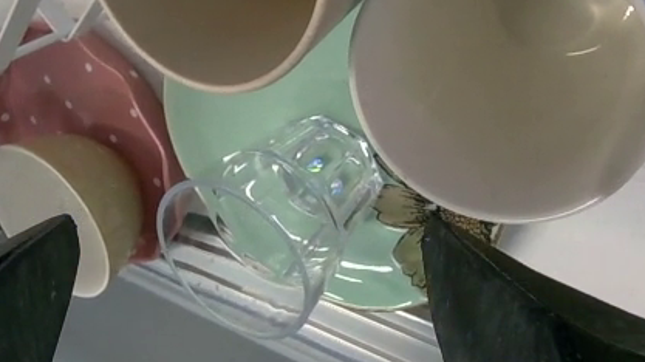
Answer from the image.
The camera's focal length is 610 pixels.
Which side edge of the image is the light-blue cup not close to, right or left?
left
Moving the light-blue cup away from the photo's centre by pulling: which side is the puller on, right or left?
right
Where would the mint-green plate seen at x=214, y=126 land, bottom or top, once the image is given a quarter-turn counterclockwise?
bottom
